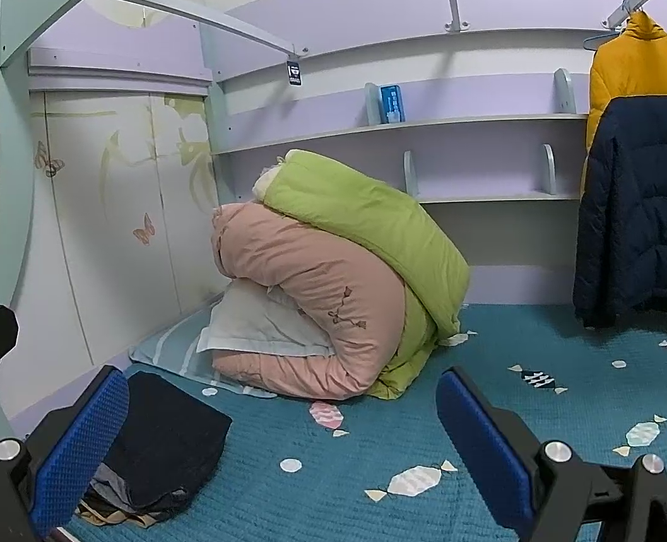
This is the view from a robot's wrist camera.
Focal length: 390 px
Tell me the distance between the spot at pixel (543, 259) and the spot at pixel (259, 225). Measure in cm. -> 93.6 cm
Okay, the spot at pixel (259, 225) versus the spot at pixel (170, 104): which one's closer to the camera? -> the spot at pixel (259, 225)
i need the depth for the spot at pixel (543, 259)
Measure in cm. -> 119.0 cm
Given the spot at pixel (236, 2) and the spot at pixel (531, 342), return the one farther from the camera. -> the spot at pixel (236, 2)
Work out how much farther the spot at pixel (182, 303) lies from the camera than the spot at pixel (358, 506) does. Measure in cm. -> 70.9 cm
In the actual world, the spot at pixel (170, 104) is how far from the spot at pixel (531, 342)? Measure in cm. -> 139.2 cm
